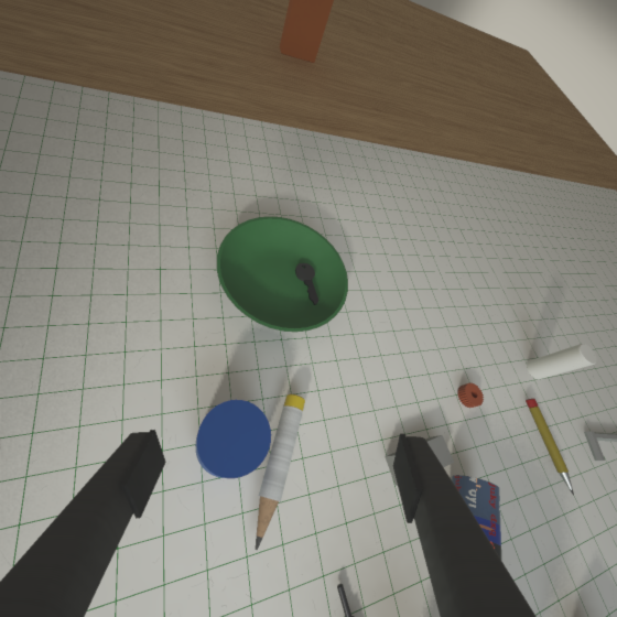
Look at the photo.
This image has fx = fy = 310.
Query: I need to know which of the cylinder at (233, 440) and the spot at pixel (95, 334) is farther from the camera.
Result: The spot at pixel (95, 334)
Query: If I drew a straight line from the pen at (549, 442) to the hex key at (595, 445), how long would it be?
Result: 65 mm
Query: What's the range from the camera to the hex key at (595, 445)?
Result: 317 mm
Query: whether the marker at (279, 463) is farther from the viewer than the bowl at (272, 277)
Return a boolean.
Result: False
Query: The spot at pixel (72, 201) and the pen at (549, 442): which one is nearer to the camera?
Result: The spot at pixel (72, 201)
Query: Give me the depth of the gear at (471, 394).
Result: 290 mm
Query: How far does the cylinder at (233, 440) sit from the gear at (471, 394)?
Result: 221 mm
Query: is the spot at pixel (497, 363) closer than 200 mm to the camera
Return a boolean.
Result: False
